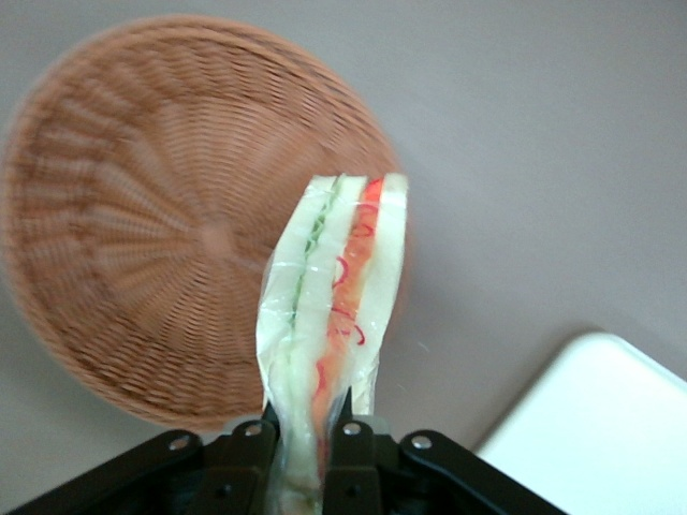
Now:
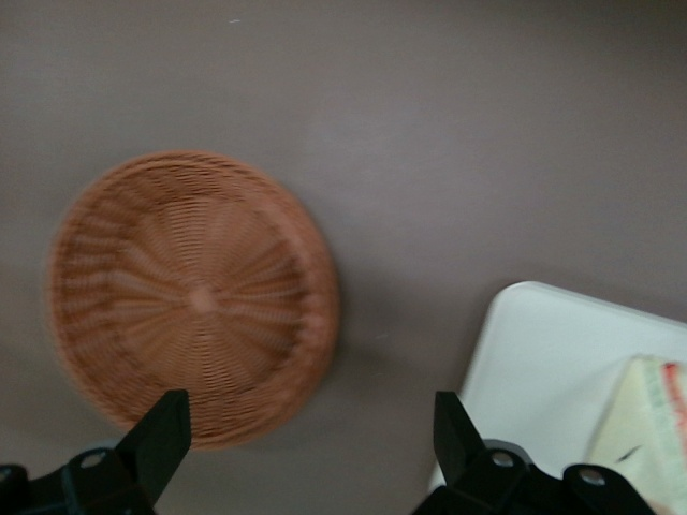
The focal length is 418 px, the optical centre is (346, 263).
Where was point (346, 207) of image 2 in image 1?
[436, 180]
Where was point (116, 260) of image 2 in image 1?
[113, 150]
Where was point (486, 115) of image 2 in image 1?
[649, 122]
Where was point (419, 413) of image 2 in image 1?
hidden
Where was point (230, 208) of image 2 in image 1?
[289, 132]
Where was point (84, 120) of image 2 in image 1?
out of view
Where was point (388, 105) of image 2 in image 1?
[535, 67]
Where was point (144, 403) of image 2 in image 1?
[104, 348]
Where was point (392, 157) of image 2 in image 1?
[515, 136]
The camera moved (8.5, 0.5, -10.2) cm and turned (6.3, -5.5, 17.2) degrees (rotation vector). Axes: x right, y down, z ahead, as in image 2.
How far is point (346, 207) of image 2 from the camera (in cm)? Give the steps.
In image 1: (436, 180)
Lens distortion: small
Without the rotation = (436, 180) rotated by (-6.3, 5.5, -17.2) degrees = (454, 196)
Shift in x = 454 - 346 = 108 px
Pixels from centre = 454 - 346 = 108 px
Depth = (focal length * move right - pixels from centre * move ahead) / shift = (418 * 8.5 - 108 * (-10.2)) / 108 = (3553 - (-1101.6)) / 108 = 4654.6 / 108 = 43.1 cm
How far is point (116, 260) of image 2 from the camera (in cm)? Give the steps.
In image 1: (113, 150)
Lens distortion: small
Without the rotation = (113, 150) rotated by (-6.3, 5.5, -17.2) degrees = (151, 265)
Shift in x = 151 - 116 = 35 px
Pixels from centre = 151 - 346 = -195 px
Depth = (focal length * move right - pixels from centre * move ahead) / shift = (418 * 8.5 - (-195) * (-10.2)) / 35 = (3553 - 1989) / 35 = 1564 / 35 = 44.7 cm
